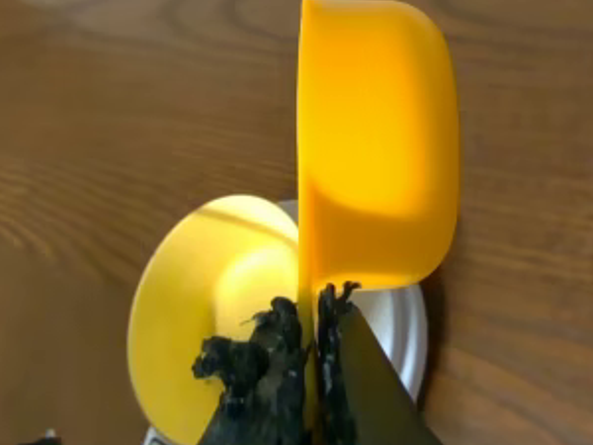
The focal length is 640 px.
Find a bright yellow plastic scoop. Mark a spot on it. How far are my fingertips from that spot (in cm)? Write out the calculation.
Where the fingertips would meet: pixel (291, 366), depth ≈ 9.5 cm
Bright yellow plastic scoop: pixel (380, 143), depth ≈ 10.0 cm
Forward = object depth - fingertip depth = 10.0 - 9.5 = 0.5 cm
Right of the fingertips ≈ 1.4 cm
Down from the fingertips ≈ -3.3 cm
Straight-line distance = √(forward² + right² + down²) = √(0.5² + 1.4² + (-3.3)²) = 3.6 cm
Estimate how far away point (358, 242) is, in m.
0.098
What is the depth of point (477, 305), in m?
0.319
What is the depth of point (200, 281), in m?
0.359
